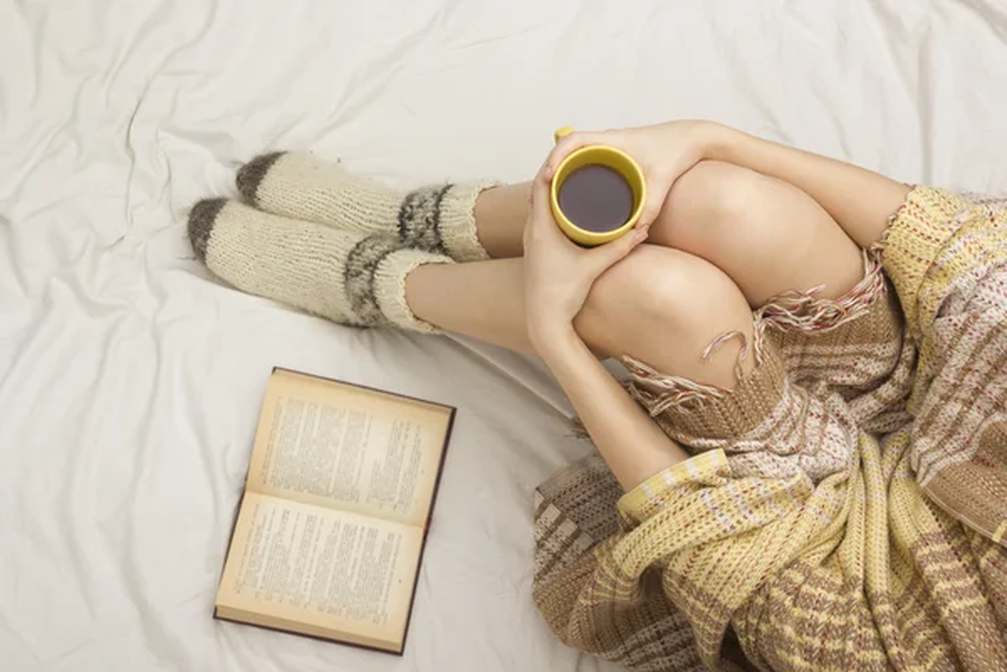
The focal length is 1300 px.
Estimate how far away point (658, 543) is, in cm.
111.8
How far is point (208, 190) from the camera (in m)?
1.44
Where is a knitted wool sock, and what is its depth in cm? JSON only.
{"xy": [309, 262], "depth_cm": 135.4}
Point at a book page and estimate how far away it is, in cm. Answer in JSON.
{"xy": [321, 572], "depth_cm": 132.5}
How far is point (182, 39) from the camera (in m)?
1.43
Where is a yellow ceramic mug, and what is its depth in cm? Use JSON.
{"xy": [601, 160], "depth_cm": 112.2}
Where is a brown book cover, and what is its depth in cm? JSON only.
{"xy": [336, 513], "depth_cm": 133.8}
